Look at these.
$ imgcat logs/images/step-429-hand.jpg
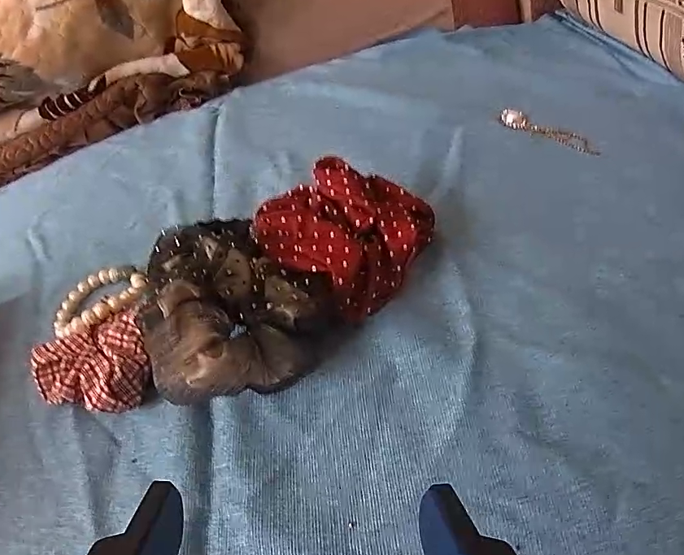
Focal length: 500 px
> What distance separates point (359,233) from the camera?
246 mm
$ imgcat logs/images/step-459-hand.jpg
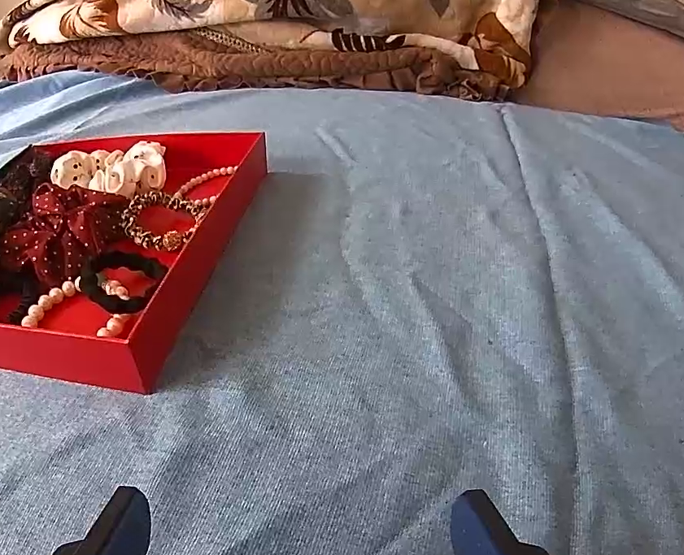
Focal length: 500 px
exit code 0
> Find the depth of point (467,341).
250 mm
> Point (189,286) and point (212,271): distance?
37 mm
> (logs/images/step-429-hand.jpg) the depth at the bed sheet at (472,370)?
222 mm
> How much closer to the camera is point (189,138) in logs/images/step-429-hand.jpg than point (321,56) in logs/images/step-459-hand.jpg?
123 mm
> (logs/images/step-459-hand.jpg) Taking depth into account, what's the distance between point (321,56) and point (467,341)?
454 mm
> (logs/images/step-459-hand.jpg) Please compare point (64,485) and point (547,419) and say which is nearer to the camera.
point (64,485)
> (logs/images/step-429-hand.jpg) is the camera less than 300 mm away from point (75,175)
no
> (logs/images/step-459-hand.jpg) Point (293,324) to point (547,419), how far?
135 mm
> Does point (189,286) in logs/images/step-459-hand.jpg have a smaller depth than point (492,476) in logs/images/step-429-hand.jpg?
no
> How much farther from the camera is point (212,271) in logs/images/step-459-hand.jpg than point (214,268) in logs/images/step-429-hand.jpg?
72 mm
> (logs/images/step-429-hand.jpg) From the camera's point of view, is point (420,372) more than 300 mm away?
no
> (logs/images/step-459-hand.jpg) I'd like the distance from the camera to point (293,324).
258 mm
